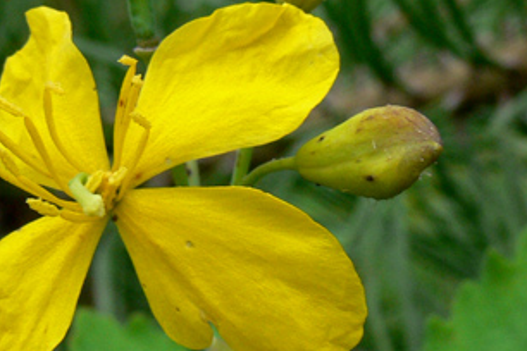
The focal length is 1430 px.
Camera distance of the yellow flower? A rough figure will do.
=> Around 6 cm.
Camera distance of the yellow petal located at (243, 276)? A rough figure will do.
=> Around 6 cm.
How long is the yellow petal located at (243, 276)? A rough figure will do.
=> Around 1 cm.
